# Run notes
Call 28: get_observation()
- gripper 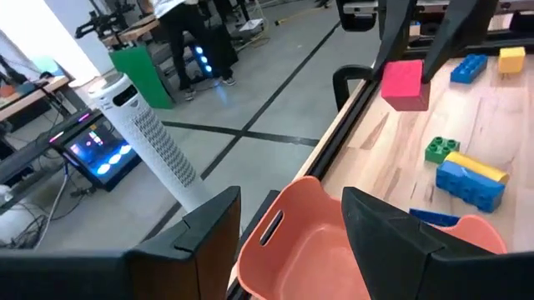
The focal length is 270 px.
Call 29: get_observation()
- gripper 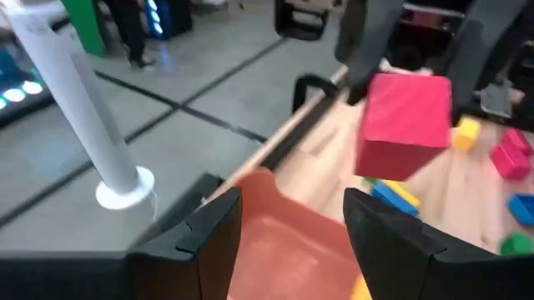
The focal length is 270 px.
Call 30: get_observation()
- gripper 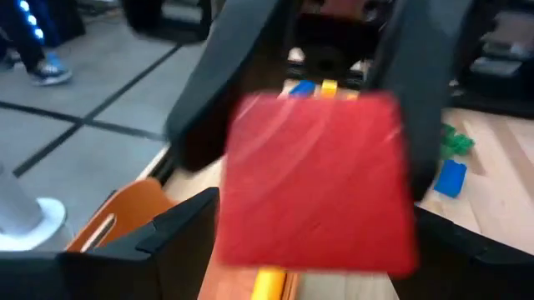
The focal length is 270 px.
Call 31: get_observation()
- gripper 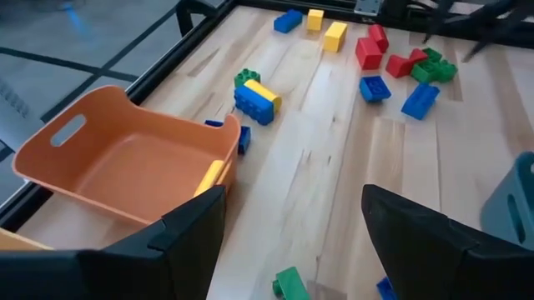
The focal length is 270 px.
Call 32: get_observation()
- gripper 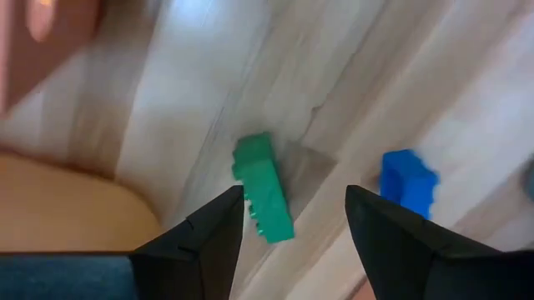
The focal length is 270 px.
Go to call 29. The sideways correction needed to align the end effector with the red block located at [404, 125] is 0.042 m right.
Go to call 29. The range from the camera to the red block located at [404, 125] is 0.103 m.
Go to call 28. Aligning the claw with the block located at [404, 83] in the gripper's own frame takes 0.100 m right and 0.033 m up.
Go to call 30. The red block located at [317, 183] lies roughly 0.065 m from the fingertips.
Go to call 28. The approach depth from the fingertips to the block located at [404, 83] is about 0.130 m.
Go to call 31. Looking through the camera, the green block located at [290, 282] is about 0.244 m away.
